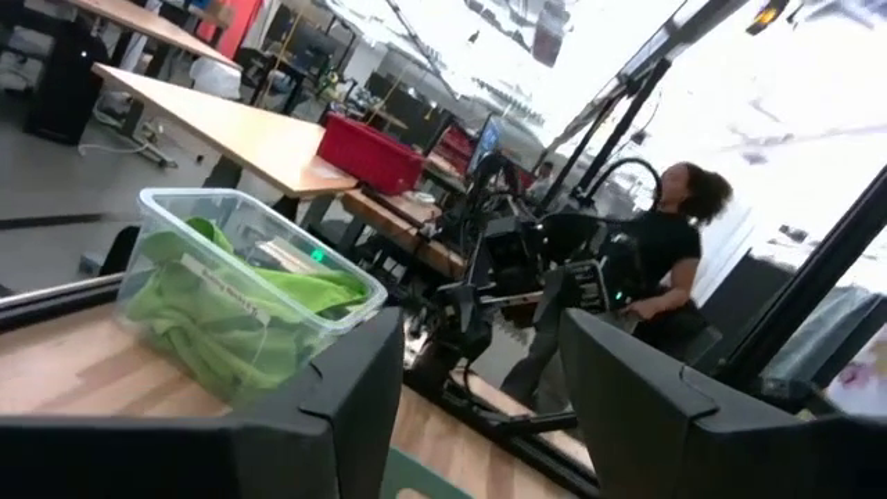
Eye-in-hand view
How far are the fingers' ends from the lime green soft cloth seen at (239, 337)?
422 mm away.
